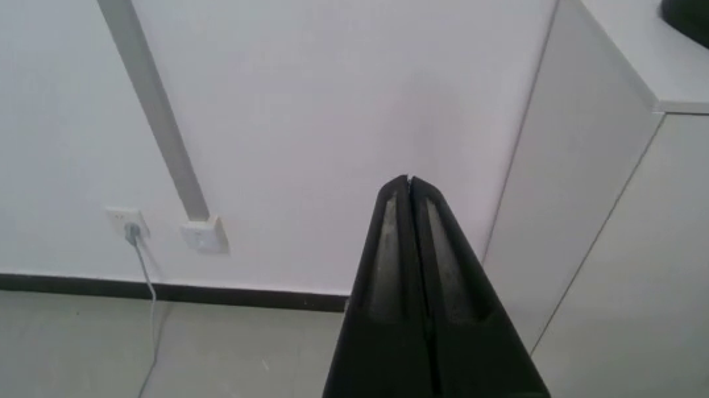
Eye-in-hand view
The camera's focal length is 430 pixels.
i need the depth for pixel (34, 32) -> about 69.0 centimetres
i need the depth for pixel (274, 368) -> about 103.4 centimetres
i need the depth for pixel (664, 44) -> about 40.2 centimetres
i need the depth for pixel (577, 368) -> about 63.8 centimetres
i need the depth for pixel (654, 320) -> about 53.3 centimetres
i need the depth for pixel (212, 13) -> about 63.8 centimetres
